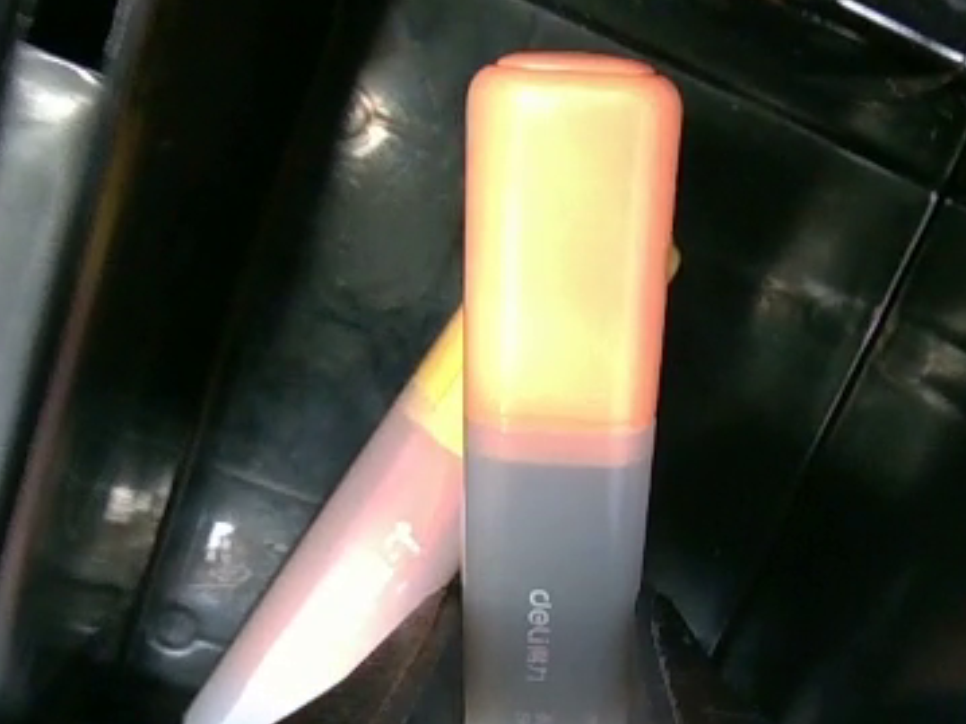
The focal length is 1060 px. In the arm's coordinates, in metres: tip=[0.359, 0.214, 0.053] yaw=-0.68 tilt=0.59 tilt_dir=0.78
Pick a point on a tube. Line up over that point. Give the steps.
Tube: pixel (574, 133)
Spot straight below the gripper: (547, 617)
Error right in the image ≈ 0.003 m
Error up in the image ≈ 0.064 m
Image right, in the arm's axes = (cos(yaw), sin(yaw)) = (cos(-0.68), sin(-0.68)) = (0.778, -0.629)
Image up, in the arm's axes = (-sin(yaw), cos(yaw)) = (0.629, 0.778)
Move = error right × image right + error up × image up = 0.003 × (0.778, -0.629) + 0.064 × (0.629, 0.778) = (0.043, 0.048) m
Goal = tip + move = (0.359, 0.214) + (0.043, 0.048) = (0.402, 0.262) m
Length of the move = √(0.043² + 0.048²) = 0.064 m
Lined up to begin with (within 0.02 m)? 0.064 ≥ 0.02, so no
